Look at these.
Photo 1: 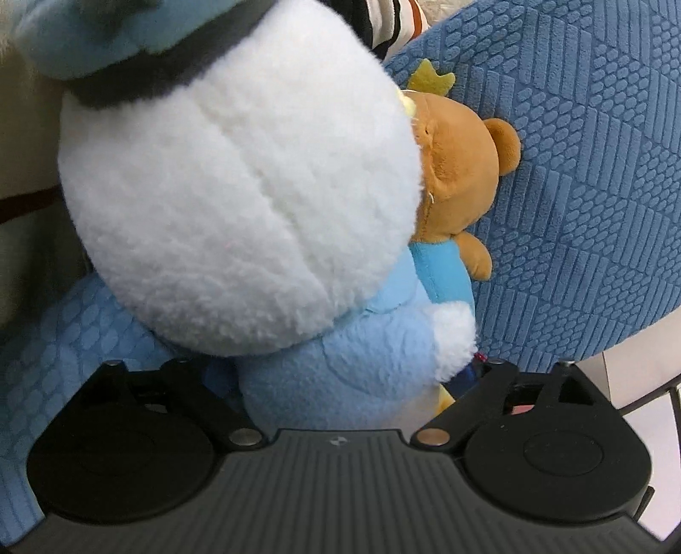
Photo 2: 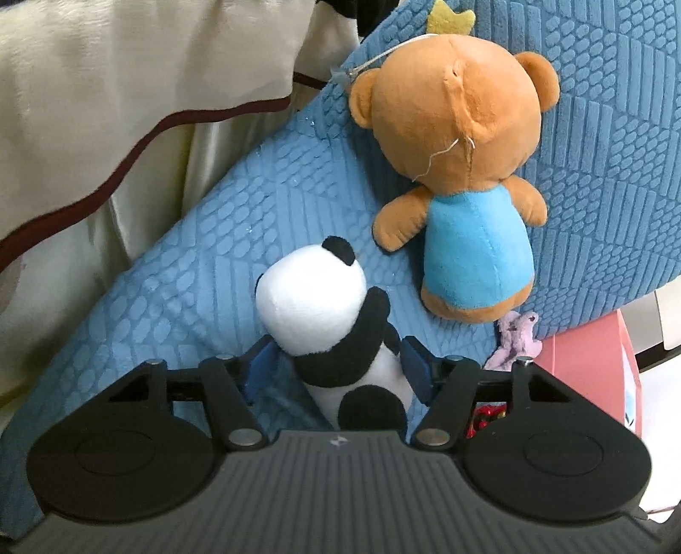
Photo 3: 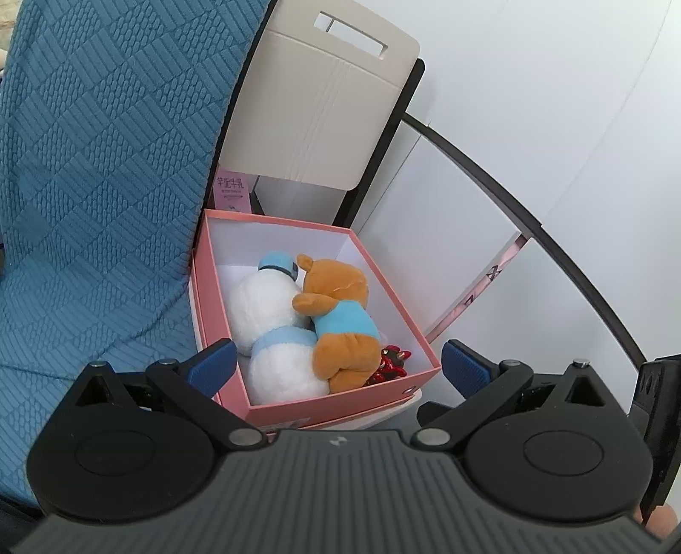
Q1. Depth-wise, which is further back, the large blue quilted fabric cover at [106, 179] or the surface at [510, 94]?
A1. the surface at [510, 94]

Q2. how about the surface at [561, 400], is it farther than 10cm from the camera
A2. no

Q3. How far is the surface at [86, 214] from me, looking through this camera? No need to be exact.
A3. ~36cm

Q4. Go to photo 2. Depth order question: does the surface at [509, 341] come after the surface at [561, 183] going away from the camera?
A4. yes

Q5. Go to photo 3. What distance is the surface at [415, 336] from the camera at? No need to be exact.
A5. ~50cm

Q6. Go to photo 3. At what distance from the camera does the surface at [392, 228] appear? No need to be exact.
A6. ~76cm

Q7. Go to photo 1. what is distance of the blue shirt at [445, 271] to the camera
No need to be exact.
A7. ~21cm

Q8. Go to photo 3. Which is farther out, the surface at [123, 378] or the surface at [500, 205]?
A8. the surface at [500, 205]

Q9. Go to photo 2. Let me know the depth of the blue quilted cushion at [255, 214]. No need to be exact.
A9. ~20cm

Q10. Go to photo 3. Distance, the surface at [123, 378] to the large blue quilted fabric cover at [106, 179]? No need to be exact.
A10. ~42cm

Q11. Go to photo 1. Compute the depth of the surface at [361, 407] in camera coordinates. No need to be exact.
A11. ~11cm

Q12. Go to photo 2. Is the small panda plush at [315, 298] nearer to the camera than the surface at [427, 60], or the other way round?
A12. the small panda plush at [315, 298]

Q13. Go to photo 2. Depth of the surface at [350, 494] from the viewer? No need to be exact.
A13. ~5cm

